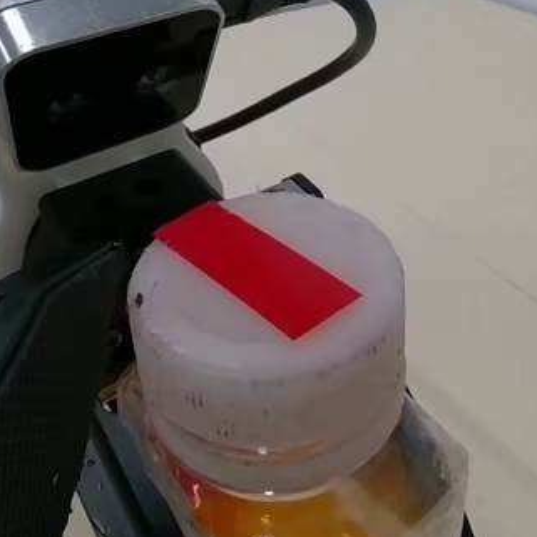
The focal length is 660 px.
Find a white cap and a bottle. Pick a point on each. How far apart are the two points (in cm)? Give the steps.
White cap: pixel (263, 409), depth: about 8.8 cm
Bottle: pixel (311, 484), depth: about 9.8 cm
Difference across the image: about 1.6 cm
Depth difference = 9.8 - 8.8 = 1.0 cm
Total distance = sqrt(difference across the image^2 + depth difference^2) = sqrt(1.6^2 + 1.0^2) = 1.9 cm
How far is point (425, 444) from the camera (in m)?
0.114
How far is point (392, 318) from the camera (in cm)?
9.4
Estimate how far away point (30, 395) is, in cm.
6.8
